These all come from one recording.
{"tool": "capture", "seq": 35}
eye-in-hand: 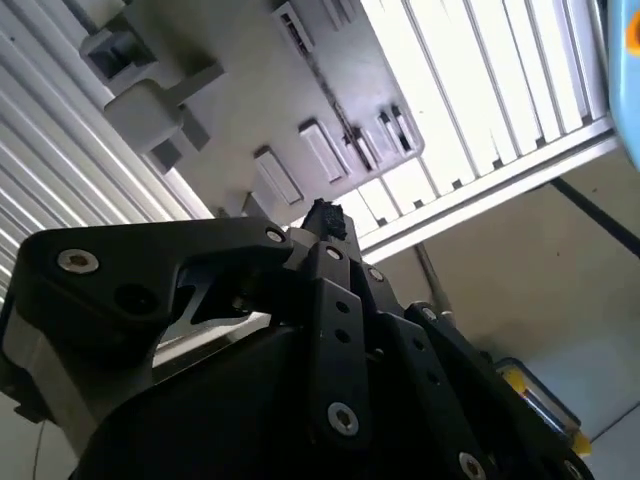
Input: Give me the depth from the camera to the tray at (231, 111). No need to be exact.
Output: 0.33 m
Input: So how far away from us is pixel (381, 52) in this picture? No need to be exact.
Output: 0.31 m
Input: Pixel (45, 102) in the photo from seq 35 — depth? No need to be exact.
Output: 0.33 m
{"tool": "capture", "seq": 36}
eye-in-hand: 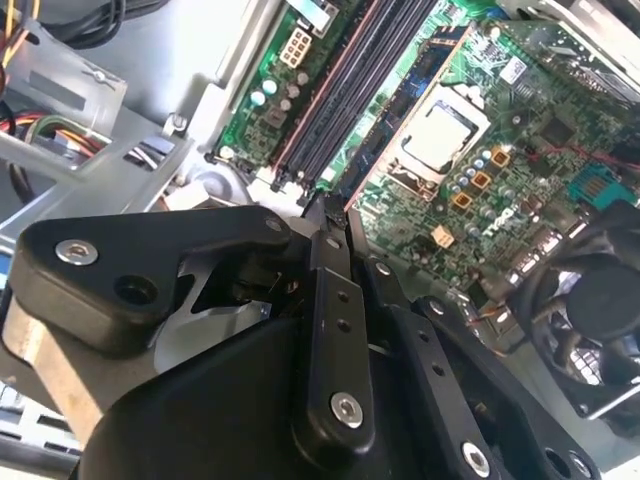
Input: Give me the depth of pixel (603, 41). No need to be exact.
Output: 0.17 m
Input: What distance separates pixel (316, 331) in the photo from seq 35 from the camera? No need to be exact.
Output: 0.08 m
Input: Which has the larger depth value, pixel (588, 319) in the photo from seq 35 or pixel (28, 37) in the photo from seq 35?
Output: Pixel (588, 319) in the photo from seq 35
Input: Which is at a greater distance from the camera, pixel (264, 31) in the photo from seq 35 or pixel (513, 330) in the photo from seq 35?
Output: Pixel (513, 330) in the photo from seq 35
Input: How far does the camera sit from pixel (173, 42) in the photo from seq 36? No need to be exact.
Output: 0.24 m
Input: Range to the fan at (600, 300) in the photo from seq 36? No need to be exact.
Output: 0.21 m
